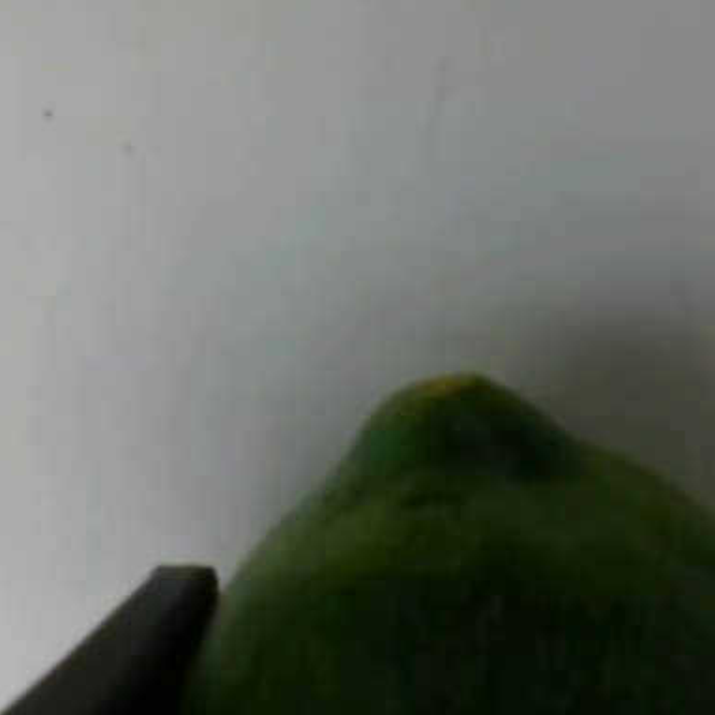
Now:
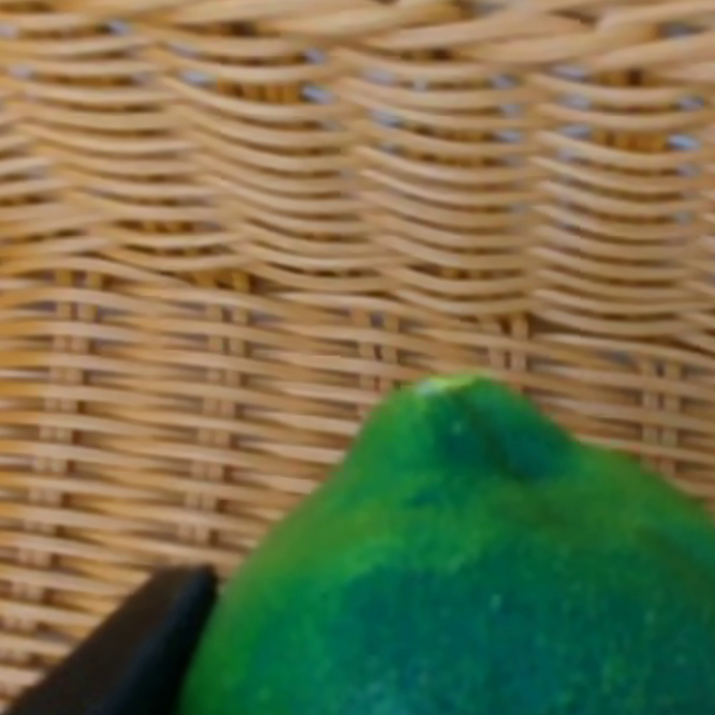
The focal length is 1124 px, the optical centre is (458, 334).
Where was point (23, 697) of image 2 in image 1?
on the gripper
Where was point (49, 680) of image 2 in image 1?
on the gripper
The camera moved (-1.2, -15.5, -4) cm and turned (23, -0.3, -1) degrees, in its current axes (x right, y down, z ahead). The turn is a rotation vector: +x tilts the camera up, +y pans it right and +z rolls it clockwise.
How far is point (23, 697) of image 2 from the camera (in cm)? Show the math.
Same point in image 1: it moves with the camera, so can't triangulate
Depth by eye ≈ 10.4 cm
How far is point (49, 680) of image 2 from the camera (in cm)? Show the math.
Same point in image 1: it moves with the camera, so can't triangulate
Depth by eye ≈ 10.7 cm
